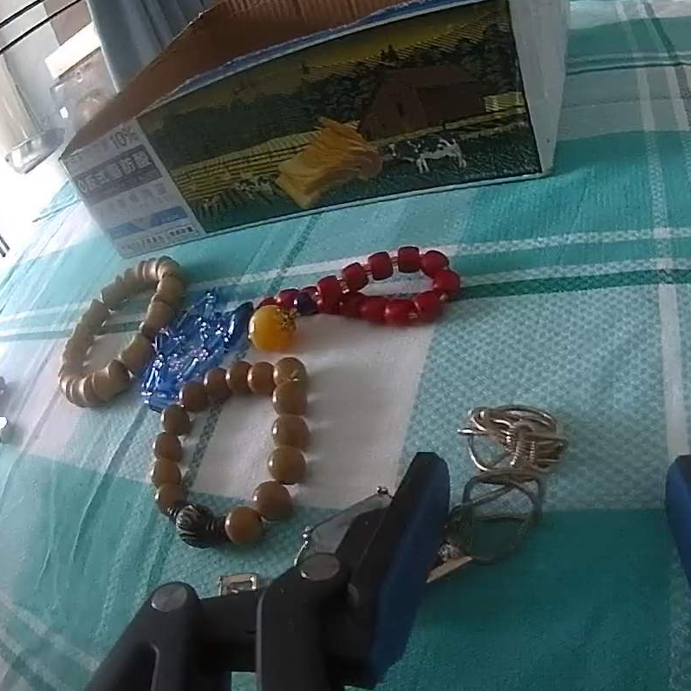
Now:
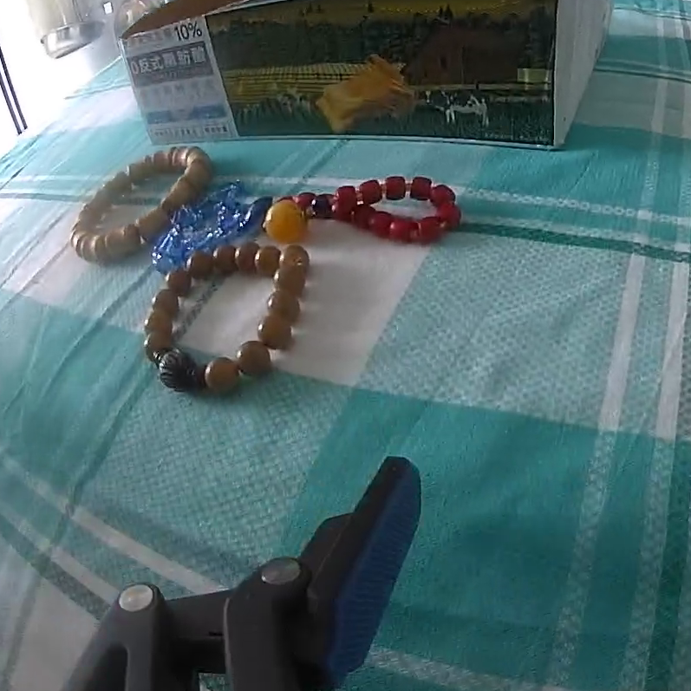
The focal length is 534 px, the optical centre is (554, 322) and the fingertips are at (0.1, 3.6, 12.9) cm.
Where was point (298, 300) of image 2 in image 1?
[304, 420]
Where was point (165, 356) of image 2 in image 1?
[179, 513]
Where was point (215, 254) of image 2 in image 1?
[206, 381]
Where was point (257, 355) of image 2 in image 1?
[275, 497]
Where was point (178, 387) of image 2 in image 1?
[201, 544]
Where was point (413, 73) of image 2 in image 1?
[370, 128]
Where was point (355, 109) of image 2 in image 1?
[319, 180]
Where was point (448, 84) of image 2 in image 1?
[412, 132]
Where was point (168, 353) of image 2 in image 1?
[182, 509]
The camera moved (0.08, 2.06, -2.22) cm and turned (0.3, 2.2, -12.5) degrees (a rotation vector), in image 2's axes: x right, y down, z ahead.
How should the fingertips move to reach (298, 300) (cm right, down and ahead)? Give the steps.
Match in image 1: (304, 420)
Lens distortion: too large to triangulate
Depth by eye ≈ 17.2 cm
Right of the camera ≈ -9.0 cm
Down from the camera ≈ -0.8 cm
From the fingertips = (right, down, depth) − fingertips = (-9.0, -0.8, 17.2) − (0.1, 3.6, 12.9) = (-9.1, -4.4, 4.3) cm
Would the fingertips close on that exact spot? no
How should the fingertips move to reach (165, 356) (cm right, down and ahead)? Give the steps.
Match in image 1: (179, 513)
Lens distortion: too large to triangulate
Depth by eye ≈ 13.9 cm
Right of the camera ≈ -12.6 cm
Down from the camera ≈ 1.1 cm
From the fingertips = (right, down, depth) − fingertips = (-12.6, 1.1, 13.9) − (0.1, 3.6, 12.9) = (-12.7, -2.5, 1.0) cm
Would the fingertips close on that exact spot? no
